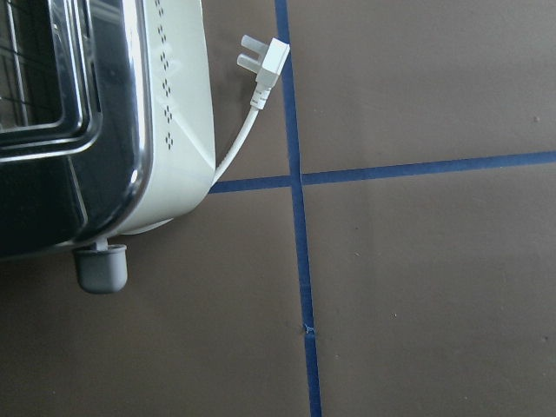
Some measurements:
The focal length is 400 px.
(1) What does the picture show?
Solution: A white and black appliance with a grey foot or knob and a white plug on a short cord sits on a brownish-grey surface marked with crossing blue lines.
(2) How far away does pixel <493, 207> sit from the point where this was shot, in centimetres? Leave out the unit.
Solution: 34.6
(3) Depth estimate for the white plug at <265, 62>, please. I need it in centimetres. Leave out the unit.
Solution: 31.0
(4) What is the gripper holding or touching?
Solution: No gripper is visible in the photo, so it can't be seen holding or touching anything.
